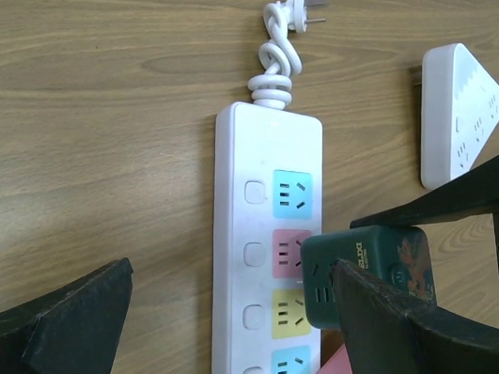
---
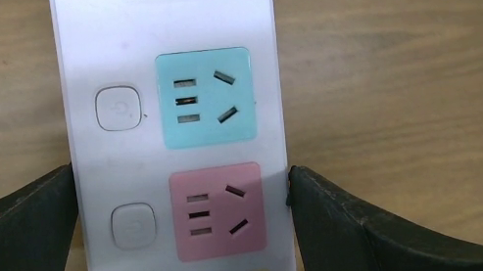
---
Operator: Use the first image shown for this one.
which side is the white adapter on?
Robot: Right
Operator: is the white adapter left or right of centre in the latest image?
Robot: Left
